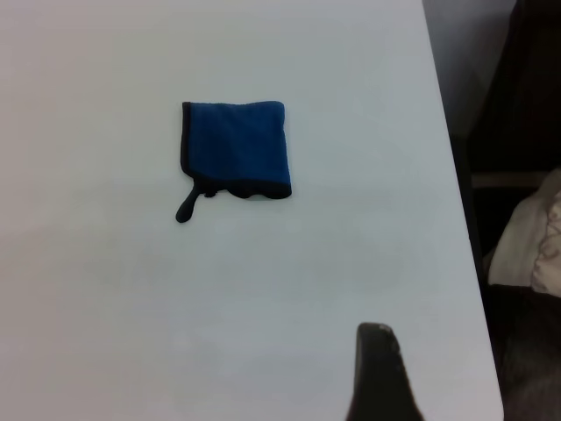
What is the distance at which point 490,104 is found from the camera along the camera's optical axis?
95.4cm

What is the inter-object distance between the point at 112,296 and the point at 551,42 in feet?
2.37

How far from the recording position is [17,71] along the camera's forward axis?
61.6 centimetres

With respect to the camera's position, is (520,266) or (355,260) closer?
(355,260)

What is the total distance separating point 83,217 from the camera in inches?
20.76

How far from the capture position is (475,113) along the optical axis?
3.647 feet

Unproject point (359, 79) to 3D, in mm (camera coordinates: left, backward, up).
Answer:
(-98, -624, 158)

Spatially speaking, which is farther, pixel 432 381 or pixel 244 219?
pixel 244 219

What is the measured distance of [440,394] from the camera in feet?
1.49

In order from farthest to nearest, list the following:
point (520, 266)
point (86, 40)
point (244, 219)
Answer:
point (520, 266)
point (86, 40)
point (244, 219)

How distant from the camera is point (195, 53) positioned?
0.64m

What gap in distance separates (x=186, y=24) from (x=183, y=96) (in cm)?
11.3

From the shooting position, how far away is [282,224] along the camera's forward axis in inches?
20.83

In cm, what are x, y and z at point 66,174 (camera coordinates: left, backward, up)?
(21.5, -55.1, 4.2)

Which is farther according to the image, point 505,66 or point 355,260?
point 505,66

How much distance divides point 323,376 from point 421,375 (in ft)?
0.28

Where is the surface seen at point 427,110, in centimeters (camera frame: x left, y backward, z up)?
(-17.1, -60.4, 11.8)

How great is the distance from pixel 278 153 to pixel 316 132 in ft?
0.18

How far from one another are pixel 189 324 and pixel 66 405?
4.64 inches

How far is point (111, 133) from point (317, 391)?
34.1cm

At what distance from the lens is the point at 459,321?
0.49 meters

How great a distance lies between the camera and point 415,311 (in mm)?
490

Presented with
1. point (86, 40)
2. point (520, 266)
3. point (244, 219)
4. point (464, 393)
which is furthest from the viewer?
point (520, 266)
